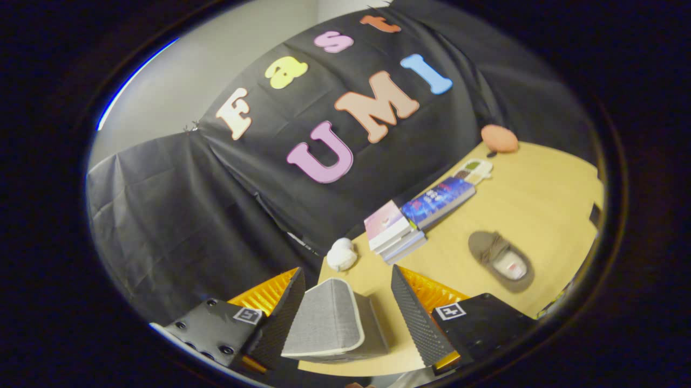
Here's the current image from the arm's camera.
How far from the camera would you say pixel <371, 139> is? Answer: That's 81.8 centimetres.
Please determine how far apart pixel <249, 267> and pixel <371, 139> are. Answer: Around 90.8 centimetres, point to point.
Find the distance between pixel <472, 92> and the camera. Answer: The camera is 61.6 centimetres from pixel <472, 92>.
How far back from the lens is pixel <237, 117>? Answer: 78.2 centimetres from the camera.
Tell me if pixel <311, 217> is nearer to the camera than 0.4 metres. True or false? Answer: False.
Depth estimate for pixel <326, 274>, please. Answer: Approximately 77.6 centimetres.
